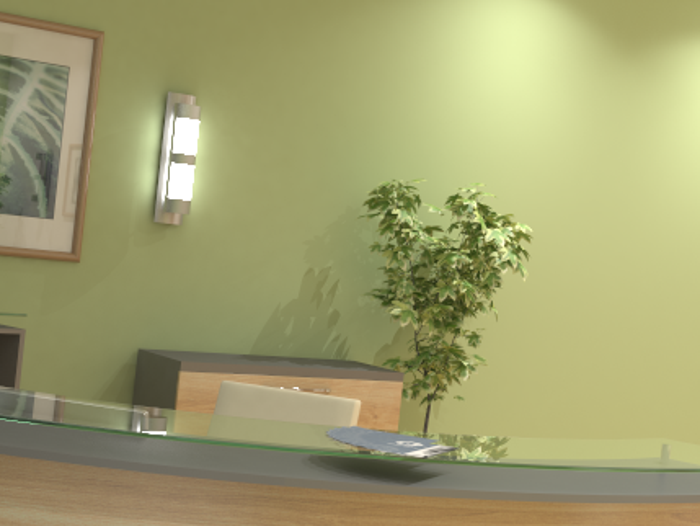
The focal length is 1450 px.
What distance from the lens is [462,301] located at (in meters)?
6.93

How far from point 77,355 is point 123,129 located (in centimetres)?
100

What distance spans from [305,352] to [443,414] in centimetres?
89

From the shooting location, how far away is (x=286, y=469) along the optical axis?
298 cm

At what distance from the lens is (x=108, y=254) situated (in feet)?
21.3

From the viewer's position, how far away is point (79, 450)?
297cm

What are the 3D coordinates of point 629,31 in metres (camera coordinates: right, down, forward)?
(1.54, -1.28, 7.91)

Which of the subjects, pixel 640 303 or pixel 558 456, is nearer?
pixel 558 456

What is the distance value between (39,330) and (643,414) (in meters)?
3.54

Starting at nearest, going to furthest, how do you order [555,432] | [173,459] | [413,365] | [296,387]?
[173,459], [296,387], [413,365], [555,432]

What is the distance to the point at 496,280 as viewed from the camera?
22.5 feet

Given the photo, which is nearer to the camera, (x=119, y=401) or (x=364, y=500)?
(x=364, y=500)

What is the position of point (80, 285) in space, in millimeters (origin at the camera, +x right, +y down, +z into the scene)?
(-1158, 97, 6431)

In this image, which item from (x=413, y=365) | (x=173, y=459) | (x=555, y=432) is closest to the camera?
(x=173, y=459)

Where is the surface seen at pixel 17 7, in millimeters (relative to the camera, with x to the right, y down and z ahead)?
(-1371, -1059, 6212)

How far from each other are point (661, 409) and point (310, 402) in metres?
4.02

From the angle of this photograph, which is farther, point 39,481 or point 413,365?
point 413,365

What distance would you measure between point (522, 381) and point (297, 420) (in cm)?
318

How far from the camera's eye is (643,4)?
7.94m

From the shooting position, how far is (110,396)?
21.4ft

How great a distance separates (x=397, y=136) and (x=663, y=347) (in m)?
2.17

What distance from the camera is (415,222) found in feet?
22.3

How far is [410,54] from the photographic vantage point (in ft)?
23.6
